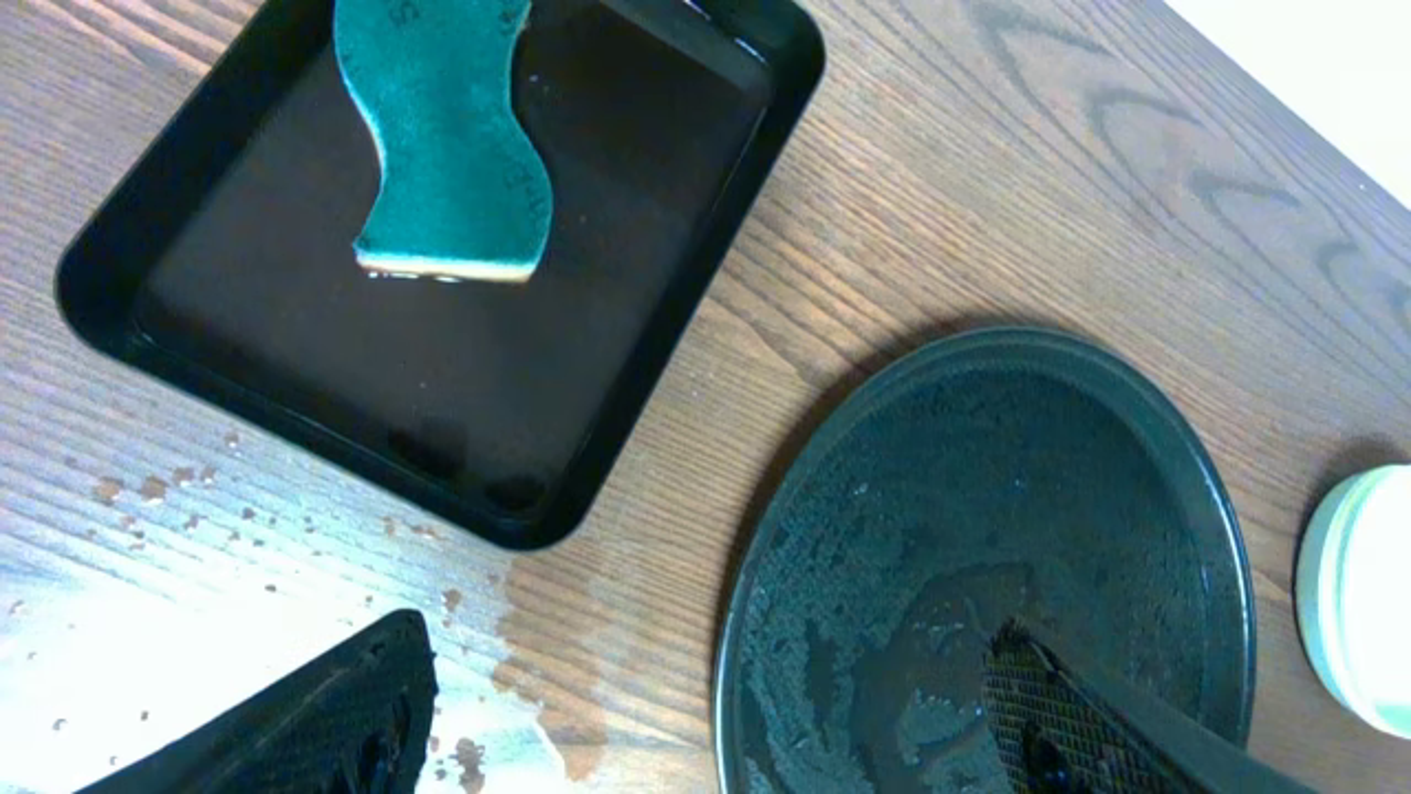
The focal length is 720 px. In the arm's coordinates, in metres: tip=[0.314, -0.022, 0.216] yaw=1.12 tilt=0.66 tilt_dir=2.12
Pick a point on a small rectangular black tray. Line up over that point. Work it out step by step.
Small rectangular black tray: pixel (464, 389)
Spot straight below the gripper: (503, 518)
Gap right in the picture ≈ -0.017 m
Gap up in the picture ≈ 0.053 m
Picture right, in the arm's axes = (cos(yaw), sin(yaw)) = (cos(1.12), sin(1.12)) = (0.436, 0.900)
Picture up, in the arm's axes = (-sin(yaw), cos(yaw)) = (-0.900, 0.436)
Move = gap right · picture right + gap up · picture up = -0.017 · (0.436, 0.900) + 0.053 · (-0.900, 0.436) = (-0.055, 0.008) m
Target = tip + move = (0.314, -0.022) + (-0.055, 0.008) = (0.259, -0.014) m
Length of the move = √((-0.055)² + 0.008²) = 0.056 m
Lined up before moving (within 0.02 m)? 0.056 ≥ 0.02, so no
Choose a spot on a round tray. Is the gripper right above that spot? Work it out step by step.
Round tray: pixel (1002, 492)
Spot straight below the gripper: (503, 518)
Gap right in the picture ≈ 0.265 m
Gap up in the picture ≈ 0.007 m
Picture right, in the arm's axes = (cos(yaw), sin(yaw)) = (cos(1.12), sin(1.12)) = (0.436, 0.900)
Picture up, in the arm's axes = (-sin(yaw), cos(yaw)) = (-0.900, 0.436)
Move = gap right · picture right + gap up · picture up = 0.265 · (0.436, 0.900) + 0.007 · (-0.900, 0.436) = (0.109, 0.242) m
Target = tip + move = (0.314, -0.022) + (0.109, 0.242) = (0.423, 0.220) m
Length of the move = √(0.109² + 0.242²) = 0.265 m
Lined up (within 0.02 m)? 0.265 ≥ 0.02, so no
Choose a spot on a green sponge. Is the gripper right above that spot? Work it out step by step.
Green sponge: pixel (464, 210)
Spot straight below the gripper: (503, 518)
Gap right in the picture ≈ -0.021 m
Gap up in the picture ≈ 0.120 m
Picture right, in the arm's axes = (cos(yaw), sin(yaw)) = (cos(1.12), sin(1.12)) = (0.436, 0.900)
Picture up, in the arm's axes = (-sin(yaw), cos(yaw)) = (-0.900, 0.436)
Move = gap right · picture right + gap up · picture up = -0.021 · (0.436, 0.900) + 0.120 · (-0.900, 0.436) = (-0.117, 0.033) m
Target = tip + move = (0.314, -0.022) + (-0.117, 0.033) = (0.197, 0.011) m
Length of the move = √((-0.117)² + 0.033²) = 0.122 m
Lined up (within 0.02 m)? 0.122 ≥ 0.02, so no
